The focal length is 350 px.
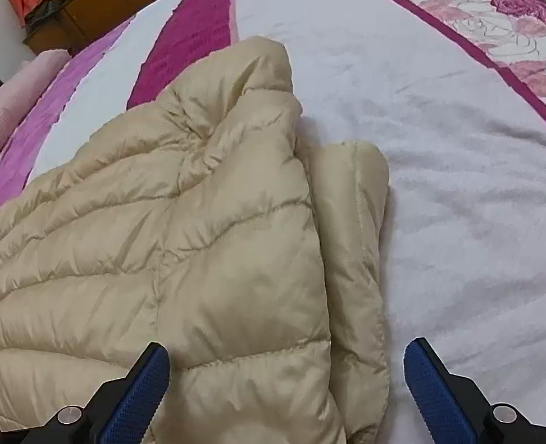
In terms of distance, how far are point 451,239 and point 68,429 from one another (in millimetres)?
179

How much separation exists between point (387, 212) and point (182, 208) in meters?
0.111

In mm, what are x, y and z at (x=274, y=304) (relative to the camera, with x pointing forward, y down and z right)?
(111, 27, 1)

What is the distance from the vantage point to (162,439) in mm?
111

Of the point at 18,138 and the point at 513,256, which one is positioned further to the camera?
the point at 18,138

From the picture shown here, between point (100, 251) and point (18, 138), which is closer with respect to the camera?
point (100, 251)

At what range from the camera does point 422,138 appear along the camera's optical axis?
20.3 centimetres

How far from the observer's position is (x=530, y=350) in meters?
0.113

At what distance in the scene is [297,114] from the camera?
0.536ft

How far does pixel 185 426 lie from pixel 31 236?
220mm

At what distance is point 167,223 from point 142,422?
0.316ft

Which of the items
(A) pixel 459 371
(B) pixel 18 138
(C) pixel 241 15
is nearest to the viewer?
(A) pixel 459 371

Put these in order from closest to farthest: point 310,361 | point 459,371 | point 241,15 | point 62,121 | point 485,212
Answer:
point 310,361
point 459,371
point 485,212
point 241,15
point 62,121

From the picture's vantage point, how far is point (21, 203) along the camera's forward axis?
27.5cm

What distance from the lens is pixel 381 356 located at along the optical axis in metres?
0.124

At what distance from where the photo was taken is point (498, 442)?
0.054 m

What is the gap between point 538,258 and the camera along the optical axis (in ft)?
0.434

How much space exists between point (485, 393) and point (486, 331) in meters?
0.029

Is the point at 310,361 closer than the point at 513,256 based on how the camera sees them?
Yes

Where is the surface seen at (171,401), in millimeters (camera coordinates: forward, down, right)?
(115, 68, -40)

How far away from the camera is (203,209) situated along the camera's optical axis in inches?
5.77

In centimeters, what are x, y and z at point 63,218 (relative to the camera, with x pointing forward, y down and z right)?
(21.6, -0.6, -15.3)

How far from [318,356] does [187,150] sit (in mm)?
136
